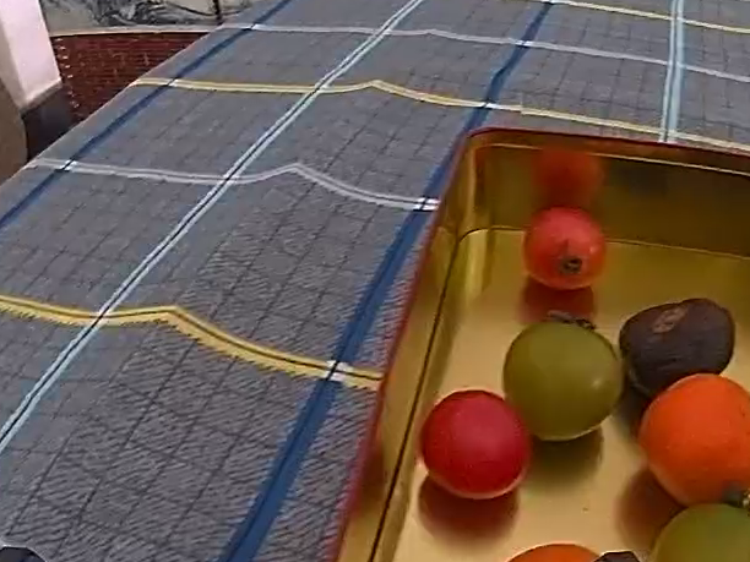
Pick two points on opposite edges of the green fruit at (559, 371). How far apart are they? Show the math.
True size ≈ 3.6 cm
Opposite edges: (528, 327), (597, 425)
Size in pixels = sqrt((597 - 528)^2 + (425 - 327)^2) = 120 px
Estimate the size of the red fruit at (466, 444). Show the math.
True size ≈ 3.1 cm
Opposite edges: (420, 444), (531, 444)
Size in pixels = 531 - 420 = 111 px
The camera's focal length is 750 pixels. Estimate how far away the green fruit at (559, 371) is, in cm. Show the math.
Depth = focal length * true size / size in pixels = 750 * 3.6 / 120 = 22.5 cm
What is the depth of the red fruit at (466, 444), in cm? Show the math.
Depth = focal length * true size / size in pixels = 750 * 3.1 / 111 = 20.9 cm
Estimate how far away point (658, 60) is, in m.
0.433
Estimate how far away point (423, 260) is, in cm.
21.9
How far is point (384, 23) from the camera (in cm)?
51.2
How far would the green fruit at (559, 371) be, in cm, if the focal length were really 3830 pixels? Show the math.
Depth = focal length * true size / size in pixels = 3830 * 3.6 / 120 = 114.9 cm
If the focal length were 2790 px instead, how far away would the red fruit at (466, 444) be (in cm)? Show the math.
Depth = focal length * true size / size in pixels = 2790 * 3.1 / 111 = 77.9 cm
